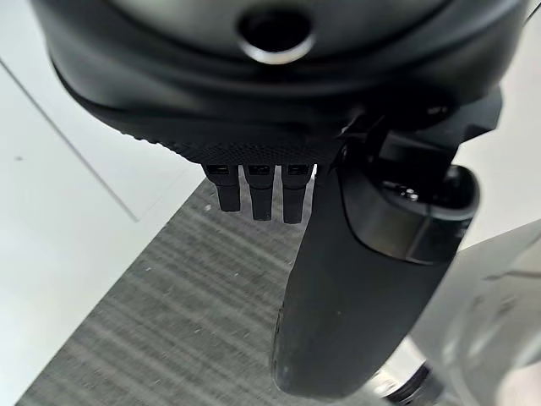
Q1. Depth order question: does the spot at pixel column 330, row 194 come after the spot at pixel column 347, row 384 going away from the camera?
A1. no

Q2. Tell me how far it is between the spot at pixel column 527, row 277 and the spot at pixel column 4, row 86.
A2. 50.9 cm

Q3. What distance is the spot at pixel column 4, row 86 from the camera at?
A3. 22.2 cm

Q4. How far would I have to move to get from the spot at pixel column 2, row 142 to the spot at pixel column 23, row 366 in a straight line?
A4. 38.6 cm

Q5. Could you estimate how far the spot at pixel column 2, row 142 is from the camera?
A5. 24.2 cm

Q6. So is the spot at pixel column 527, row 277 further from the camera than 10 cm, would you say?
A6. yes

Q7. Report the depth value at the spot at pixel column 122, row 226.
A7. 46.0 cm

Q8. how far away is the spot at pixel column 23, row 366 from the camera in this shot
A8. 40.5 cm

